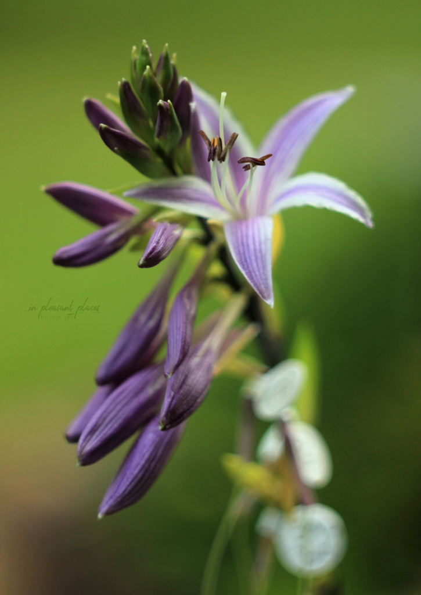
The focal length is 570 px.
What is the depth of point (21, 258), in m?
0.141
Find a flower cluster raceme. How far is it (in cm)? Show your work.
Position in the image: (175, 226)
Edges: (125, 505), (222, 95)
Apparent size = √((222 - 125)² + (505 - 95)²) = 421 px
Real size ≈ 8.3 cm
Distance = focal length · real size / apparent size = 570 · 8.3 / 421 = 11.2 cm
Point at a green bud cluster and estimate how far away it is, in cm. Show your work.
Position in the image: (158, 108)
Edges: (144, 40), (176, 174)
Apparent size = √((176 - 144)² + (174 - 40)²) = 138 px
Real size ≈ 2.6 cm
Distance = focal length · real size / apparent size = 570 · 2.6 / 138 = 10.7 cm
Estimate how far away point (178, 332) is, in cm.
10.4
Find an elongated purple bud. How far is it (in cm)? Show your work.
Position in the image: (197, 371)
Edges: (164, 428), (240, 295)
Apparent size = √((240 - 164)² + (428 - 295)²) = 153 px
Real size ≈ 2.9 cm
Distance = focal length · real size / apparent size = 570 · 2.9 / 153 = 10.8 cm
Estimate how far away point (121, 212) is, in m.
0.119
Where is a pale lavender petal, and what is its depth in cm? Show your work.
Position in the image: (295, 139)
Edges: (256, 200), (345, 87)
Apparent size = √((345 - 256)² + (200 - 87)²) = 144 px
Real size ≈ 3.2 cm
Distance = focal length · real size / apparent size = 570 · 3.2 / 144 = 12.7 cm
